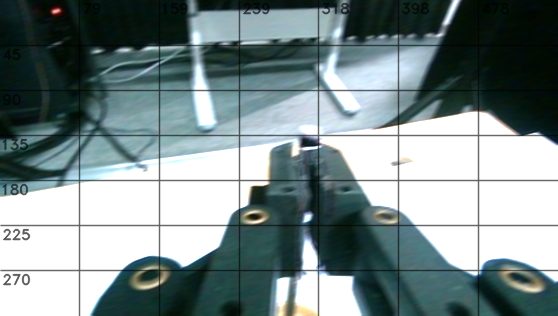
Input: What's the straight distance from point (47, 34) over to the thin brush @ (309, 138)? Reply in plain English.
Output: I'd say 1.56 m.
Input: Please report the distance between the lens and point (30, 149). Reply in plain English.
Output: Estimated at 1.18 m.
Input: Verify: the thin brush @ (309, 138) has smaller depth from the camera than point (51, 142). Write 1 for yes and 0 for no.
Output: 1
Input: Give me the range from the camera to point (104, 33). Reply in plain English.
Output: Point (104, 33) sits about 1.75 m away.
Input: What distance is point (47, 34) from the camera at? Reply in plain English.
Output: Depth: 1.23 m.
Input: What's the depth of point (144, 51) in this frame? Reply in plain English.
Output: Maybe 1.89 m.
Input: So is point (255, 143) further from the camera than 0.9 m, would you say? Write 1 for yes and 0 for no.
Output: 1
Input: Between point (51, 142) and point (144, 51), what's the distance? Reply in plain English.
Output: About 0.91 m apart.
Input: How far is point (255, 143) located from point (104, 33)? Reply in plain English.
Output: It comes to 1.19 m.
